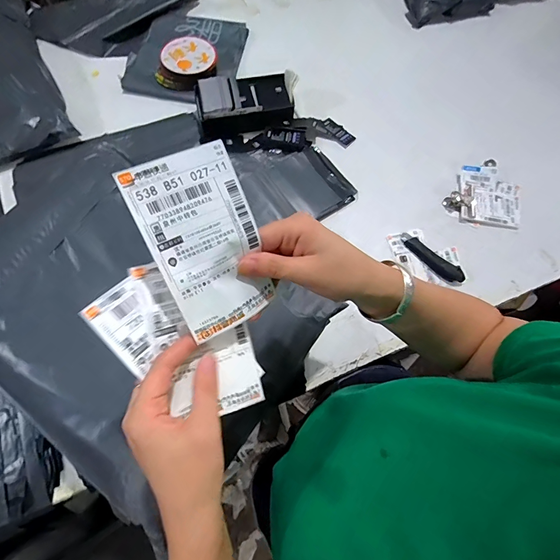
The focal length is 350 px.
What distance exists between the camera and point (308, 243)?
10.43 inches

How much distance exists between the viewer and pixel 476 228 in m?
0.755

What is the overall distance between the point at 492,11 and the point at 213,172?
1.165 metres

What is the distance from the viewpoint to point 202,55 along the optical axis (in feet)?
2.727

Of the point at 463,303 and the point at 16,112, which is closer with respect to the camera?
the point at 463,303

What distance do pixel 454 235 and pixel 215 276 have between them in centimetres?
64.6

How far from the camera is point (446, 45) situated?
39.58 inches

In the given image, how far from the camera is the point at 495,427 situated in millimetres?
230

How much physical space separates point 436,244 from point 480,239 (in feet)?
0.325

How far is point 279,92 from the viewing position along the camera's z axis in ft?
2.642

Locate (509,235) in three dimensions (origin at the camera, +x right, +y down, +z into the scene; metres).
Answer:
(0.495, -0.096, 0.750)

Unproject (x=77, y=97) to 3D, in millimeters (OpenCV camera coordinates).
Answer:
(-485, -439, 836)

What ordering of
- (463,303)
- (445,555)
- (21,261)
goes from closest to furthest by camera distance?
(445,555) → (463,303) → (21,261)

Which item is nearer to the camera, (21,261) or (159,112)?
(21,261)

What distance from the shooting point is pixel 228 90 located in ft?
2.495

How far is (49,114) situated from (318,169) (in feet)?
1.970

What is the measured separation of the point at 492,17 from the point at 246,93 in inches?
29.97

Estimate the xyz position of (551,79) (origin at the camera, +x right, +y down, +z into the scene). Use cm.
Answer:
(76.5, -56.5, 98.2)

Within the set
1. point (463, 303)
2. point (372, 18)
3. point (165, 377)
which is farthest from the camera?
point (372, 18)

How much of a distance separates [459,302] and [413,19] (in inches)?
36.91

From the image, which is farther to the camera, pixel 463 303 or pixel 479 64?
pixel 479 64

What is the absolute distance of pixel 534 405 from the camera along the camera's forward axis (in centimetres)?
23.2

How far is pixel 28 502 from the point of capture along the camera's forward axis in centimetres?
55.0
